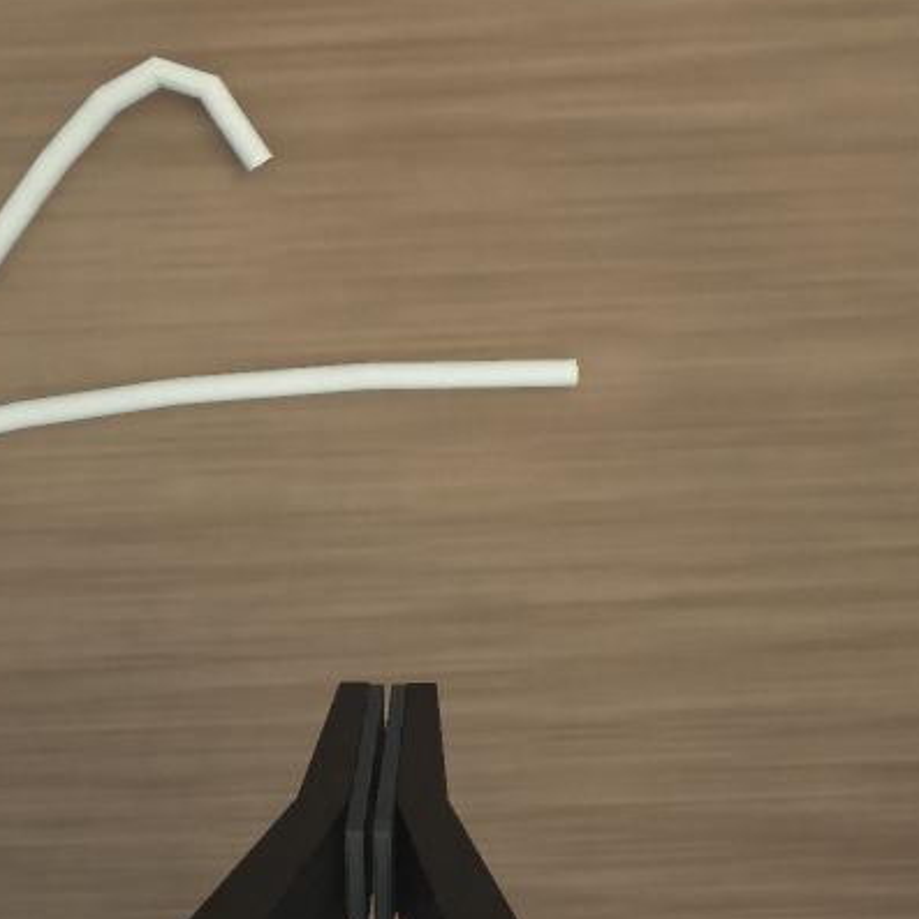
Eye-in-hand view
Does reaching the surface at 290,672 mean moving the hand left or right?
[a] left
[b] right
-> [a]
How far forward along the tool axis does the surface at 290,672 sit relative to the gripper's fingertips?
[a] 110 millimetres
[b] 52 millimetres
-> [a]
